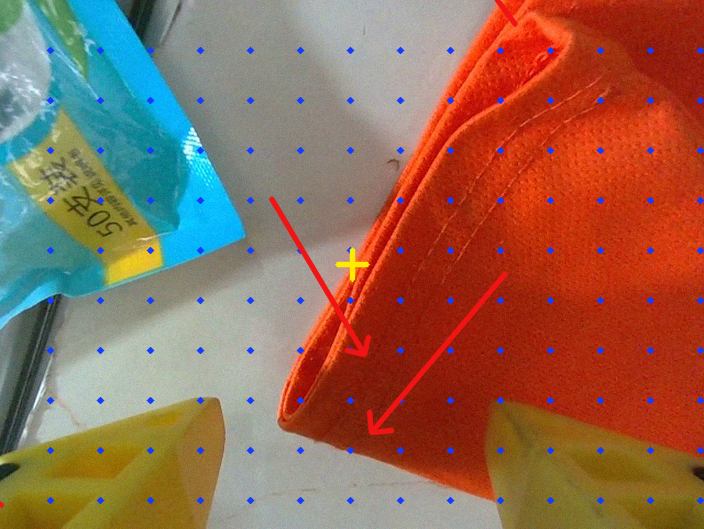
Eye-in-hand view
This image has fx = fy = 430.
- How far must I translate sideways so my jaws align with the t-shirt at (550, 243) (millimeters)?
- For the fingers to line up with the t-shirt at (550, 243), the hand should shift 41 mm to the right.
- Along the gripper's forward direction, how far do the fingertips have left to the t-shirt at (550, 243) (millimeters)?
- The gripper's remaining advance to be level with the t-shirt at (550, 243) is 16 mm.
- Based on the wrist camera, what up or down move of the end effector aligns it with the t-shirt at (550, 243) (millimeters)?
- The TCP, moving up or down in the tool frame to center on the t-shirt at (550, 243), needs to go 35 mm up.
